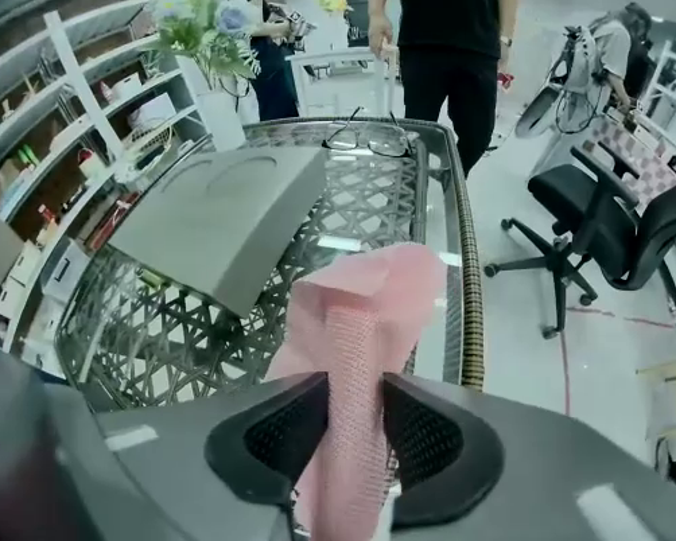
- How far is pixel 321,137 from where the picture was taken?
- About 35.0cm.
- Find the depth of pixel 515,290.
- About 76.6cm.
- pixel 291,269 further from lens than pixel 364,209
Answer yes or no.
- No.
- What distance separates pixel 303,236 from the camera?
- About 21.7cm.
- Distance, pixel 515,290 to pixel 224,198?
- About 113.3cm.
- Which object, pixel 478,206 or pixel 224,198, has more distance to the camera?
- Pixel 478,206.
